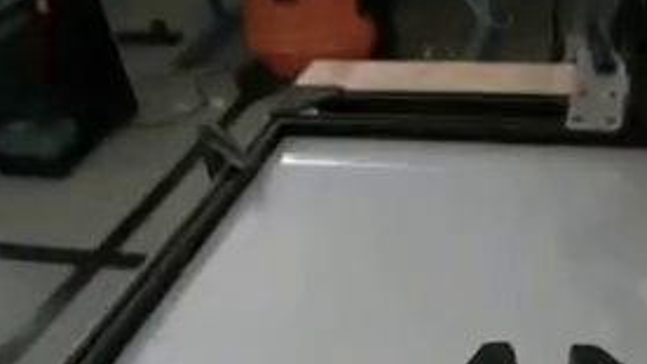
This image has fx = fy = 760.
Prompt: So how far away from us is the point at (50, 15) in this picture, in inches? Round it. Format: JSON
Response: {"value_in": 107}

Prompt: Which is at a greater distance from the camera, the point at (540, 88) or the point at (141, 282)? Format: JSON
Response: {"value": "point at (540, 88)"}

Prompt: distance from the point at (540, 88) to the point at (458, 5), in inches? Round it. Format: JSON
Response: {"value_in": 107}

